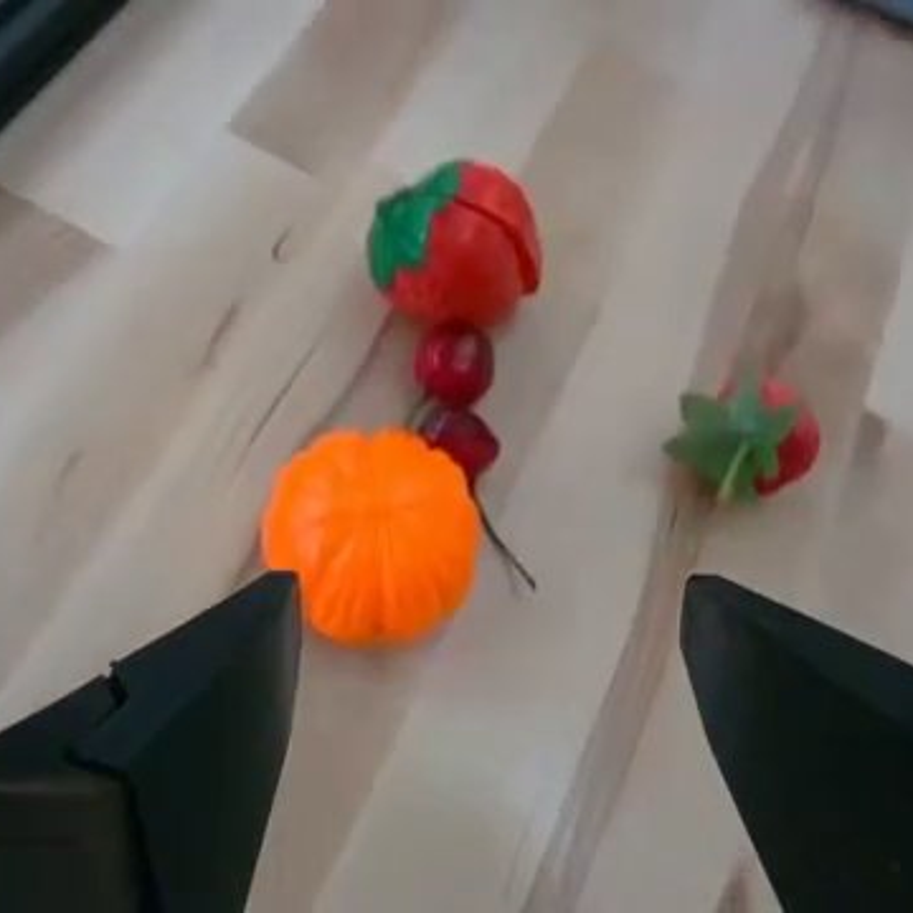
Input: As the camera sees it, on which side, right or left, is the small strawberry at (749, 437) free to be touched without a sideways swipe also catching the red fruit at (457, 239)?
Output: Right.
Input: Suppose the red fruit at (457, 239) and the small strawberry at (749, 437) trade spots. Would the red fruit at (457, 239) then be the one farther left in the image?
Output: No.
